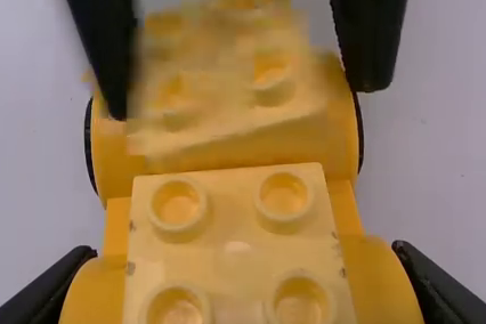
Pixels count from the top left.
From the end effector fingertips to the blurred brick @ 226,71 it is 4 cm.
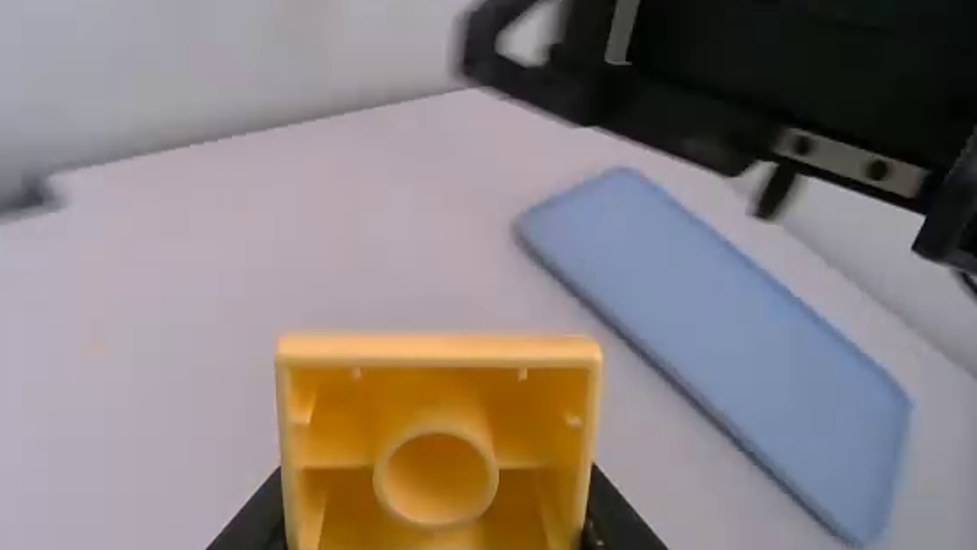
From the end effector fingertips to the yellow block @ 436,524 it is 2 cm.
